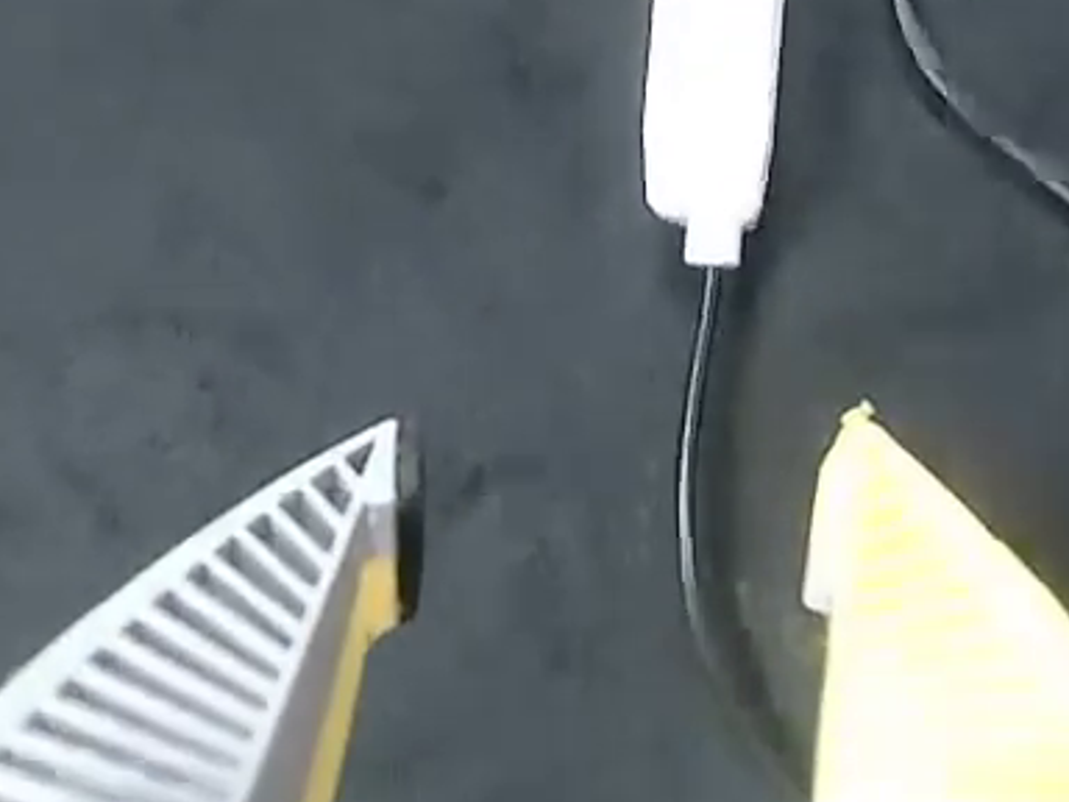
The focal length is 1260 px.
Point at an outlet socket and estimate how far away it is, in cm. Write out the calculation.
Position in the image: (716, 62)
Edge pixels: (643, 87), (776, 97)
Span in the image = √((776 - 643)² + (97 - 87)²) = 133 px
Actual span ≈ 2.1 cm
Distance from the camera = focal length × actual span / span in the image = 1260 × 2.1 / 133 = 19.9 cm
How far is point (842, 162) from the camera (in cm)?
22.6
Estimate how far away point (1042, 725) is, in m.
0.09
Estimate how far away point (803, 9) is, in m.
0.23
